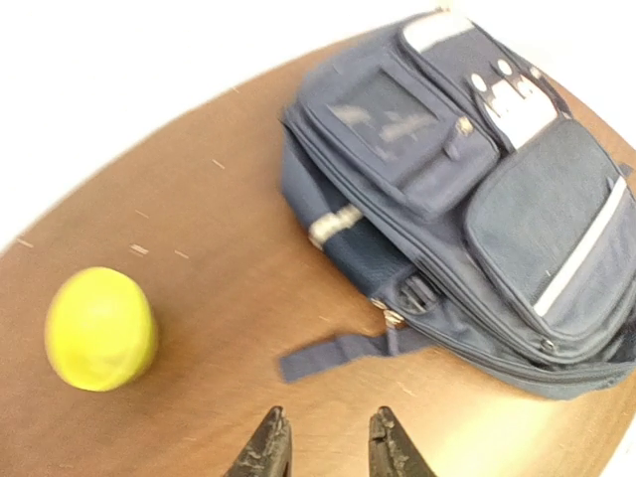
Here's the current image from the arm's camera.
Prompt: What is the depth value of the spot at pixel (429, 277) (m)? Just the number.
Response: 0.265

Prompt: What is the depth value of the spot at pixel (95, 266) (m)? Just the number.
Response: 0.333

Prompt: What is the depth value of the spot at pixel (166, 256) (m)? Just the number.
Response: 0.338

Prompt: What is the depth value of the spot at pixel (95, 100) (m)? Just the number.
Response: 0.346

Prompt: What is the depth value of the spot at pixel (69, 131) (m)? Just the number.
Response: 0.345

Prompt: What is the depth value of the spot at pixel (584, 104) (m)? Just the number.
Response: 0.470

